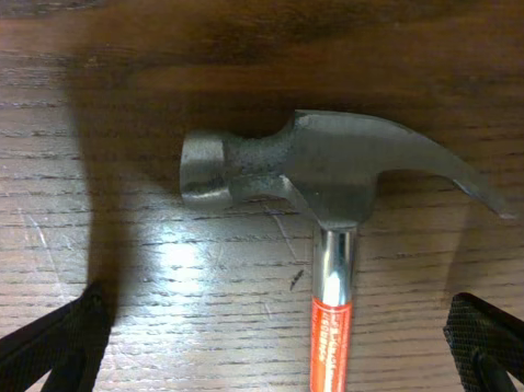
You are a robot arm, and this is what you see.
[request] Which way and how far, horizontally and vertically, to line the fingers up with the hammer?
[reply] right 0.3 in; up 1.9 in
